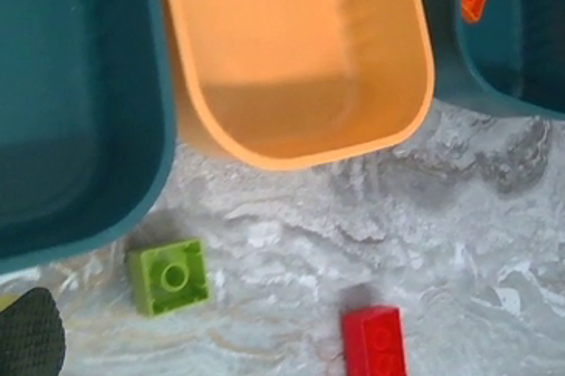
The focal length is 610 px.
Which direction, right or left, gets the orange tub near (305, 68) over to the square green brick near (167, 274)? left
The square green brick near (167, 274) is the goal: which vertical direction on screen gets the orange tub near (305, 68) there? down
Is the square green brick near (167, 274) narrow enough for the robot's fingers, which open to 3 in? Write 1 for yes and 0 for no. 1
